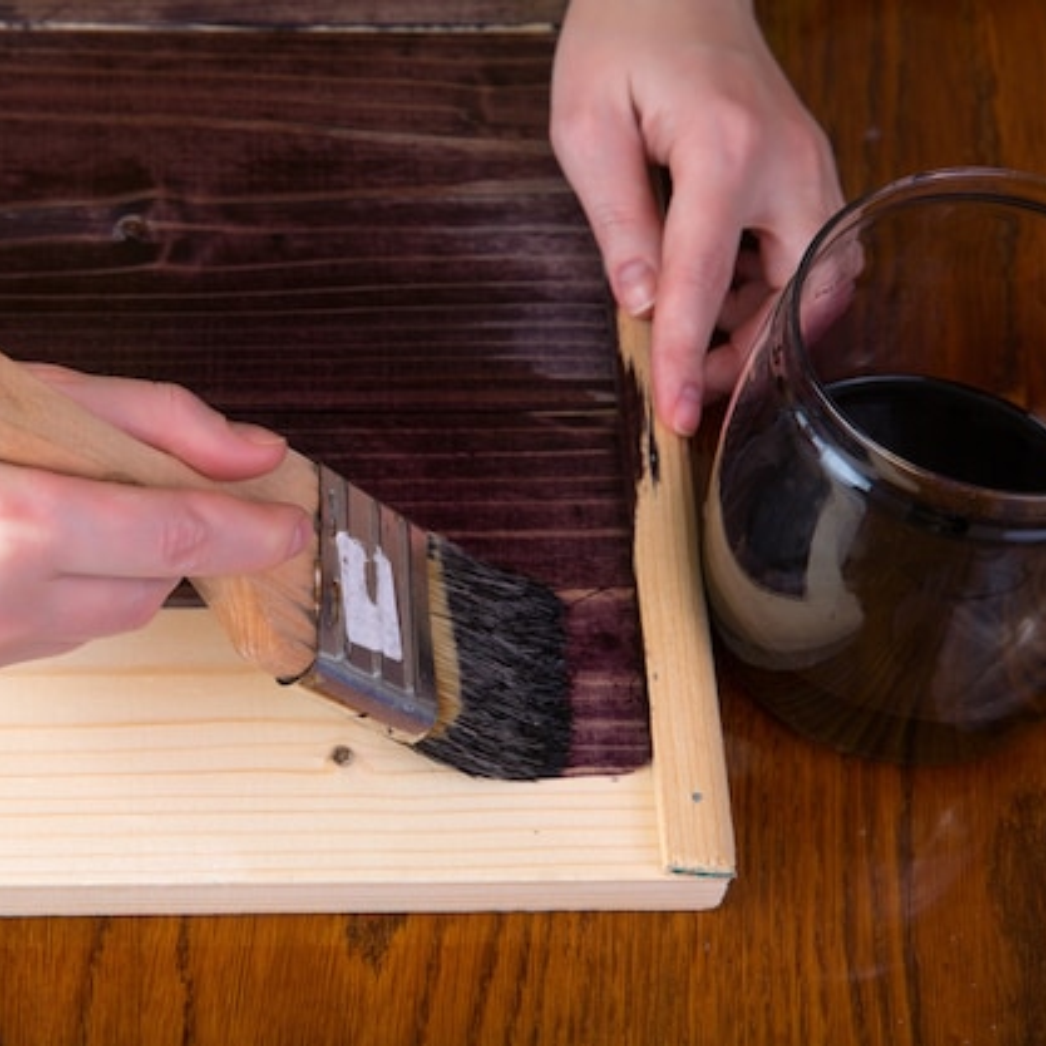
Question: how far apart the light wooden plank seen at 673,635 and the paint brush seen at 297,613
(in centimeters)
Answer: Around 11.7 cm

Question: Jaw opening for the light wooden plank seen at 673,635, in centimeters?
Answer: Around 1.8 cm

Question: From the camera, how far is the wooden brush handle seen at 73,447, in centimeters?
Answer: Around 61.9 cm

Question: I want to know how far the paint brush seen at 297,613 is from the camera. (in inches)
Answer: Around 26.6 in

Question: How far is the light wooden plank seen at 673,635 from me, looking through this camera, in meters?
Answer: Around 0.736 m

